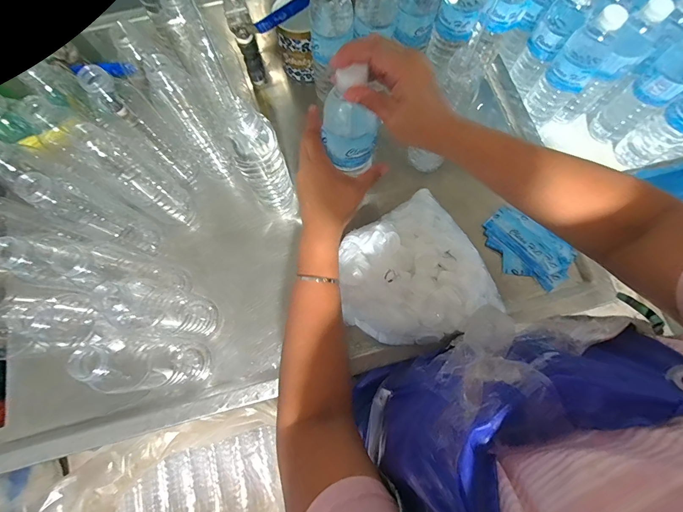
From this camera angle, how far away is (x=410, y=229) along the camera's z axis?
475mm

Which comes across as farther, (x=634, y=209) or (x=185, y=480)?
(x=185, y=480)

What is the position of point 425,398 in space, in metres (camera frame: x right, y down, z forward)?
(0.067, 0.113, 0.262)

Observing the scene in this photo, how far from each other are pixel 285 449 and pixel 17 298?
35.9cm

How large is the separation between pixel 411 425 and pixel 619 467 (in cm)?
12.8

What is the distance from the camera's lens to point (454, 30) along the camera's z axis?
1.581 ft

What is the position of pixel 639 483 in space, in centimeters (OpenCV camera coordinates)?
(13.7, 10.5, 15.3)

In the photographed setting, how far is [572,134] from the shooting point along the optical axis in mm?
626

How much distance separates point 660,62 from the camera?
50.6 centimetres

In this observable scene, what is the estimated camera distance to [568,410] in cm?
20.0

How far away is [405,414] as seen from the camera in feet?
0.892

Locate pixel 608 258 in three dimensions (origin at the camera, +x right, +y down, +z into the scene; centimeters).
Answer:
(26.8, 0.2, 33.1)

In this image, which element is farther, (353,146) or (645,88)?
(645,88)

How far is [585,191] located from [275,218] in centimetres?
41.9

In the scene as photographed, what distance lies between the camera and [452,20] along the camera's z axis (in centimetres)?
47.4

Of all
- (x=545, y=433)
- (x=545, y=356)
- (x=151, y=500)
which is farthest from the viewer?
(x=151, y=500)

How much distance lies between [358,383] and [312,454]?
359mm

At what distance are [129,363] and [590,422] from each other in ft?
1.525

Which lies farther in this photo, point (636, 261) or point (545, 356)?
point (636, 261)

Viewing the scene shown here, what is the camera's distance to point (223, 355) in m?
0.492

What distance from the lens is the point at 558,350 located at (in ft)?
0.787

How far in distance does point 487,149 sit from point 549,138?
0.428 metres

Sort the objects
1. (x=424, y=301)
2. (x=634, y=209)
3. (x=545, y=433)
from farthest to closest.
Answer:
(x=424, y=301) → (x=634, y=209) → (x=545, y=433)
